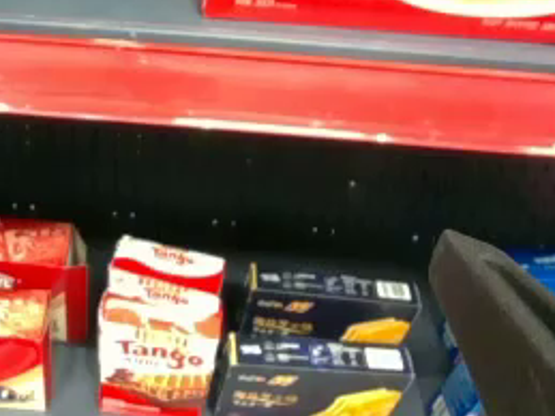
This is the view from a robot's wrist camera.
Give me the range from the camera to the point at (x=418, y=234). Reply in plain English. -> That's 86.0 cm.
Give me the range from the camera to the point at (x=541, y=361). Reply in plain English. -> That's 10.5 cm.
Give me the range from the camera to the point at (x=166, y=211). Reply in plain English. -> That's 81.2 cm.
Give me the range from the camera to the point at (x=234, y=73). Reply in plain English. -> That's 37.3 cm.
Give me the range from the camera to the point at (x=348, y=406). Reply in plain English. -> That's 65.1 cm.
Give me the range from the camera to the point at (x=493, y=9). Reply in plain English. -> That's 40.2 cm.
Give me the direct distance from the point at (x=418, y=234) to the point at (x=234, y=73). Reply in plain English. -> Estimated: 52.8 cm.
